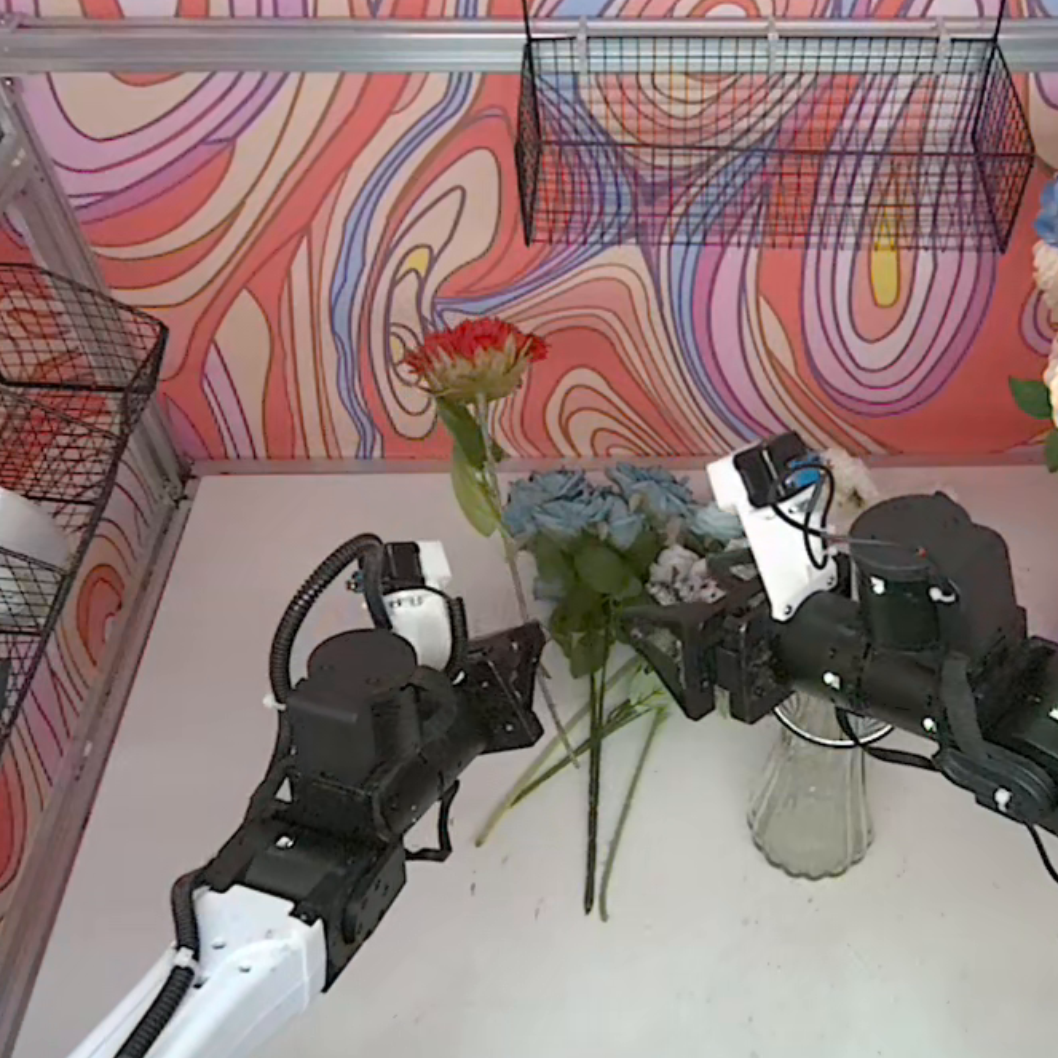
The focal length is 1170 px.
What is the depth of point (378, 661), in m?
0.618
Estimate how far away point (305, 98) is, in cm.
98.3
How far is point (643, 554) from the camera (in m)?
1.054
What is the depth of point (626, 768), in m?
1.000
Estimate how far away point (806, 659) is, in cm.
61.5
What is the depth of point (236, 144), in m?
1.006
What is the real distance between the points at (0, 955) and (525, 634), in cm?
53.5
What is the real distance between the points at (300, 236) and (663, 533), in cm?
43.1
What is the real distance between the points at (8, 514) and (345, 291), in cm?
44.7
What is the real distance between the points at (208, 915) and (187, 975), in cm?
4.1
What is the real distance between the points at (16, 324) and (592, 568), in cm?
52.6
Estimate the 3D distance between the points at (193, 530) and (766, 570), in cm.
79.1
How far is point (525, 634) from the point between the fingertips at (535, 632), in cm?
1.8
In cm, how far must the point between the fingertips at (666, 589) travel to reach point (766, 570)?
10.7
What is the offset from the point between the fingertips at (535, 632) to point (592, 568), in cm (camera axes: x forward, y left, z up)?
20.1, -2.5, 4.6
